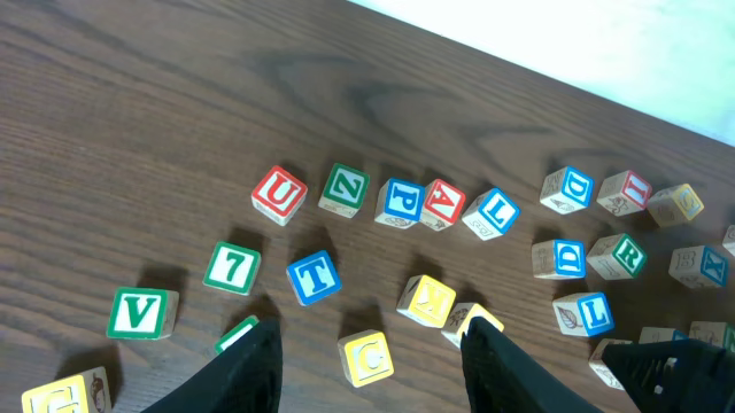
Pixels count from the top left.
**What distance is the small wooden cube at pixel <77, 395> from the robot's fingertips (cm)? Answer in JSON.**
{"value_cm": 21.8}

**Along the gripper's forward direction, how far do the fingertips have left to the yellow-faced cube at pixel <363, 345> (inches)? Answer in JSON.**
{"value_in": 4.6}

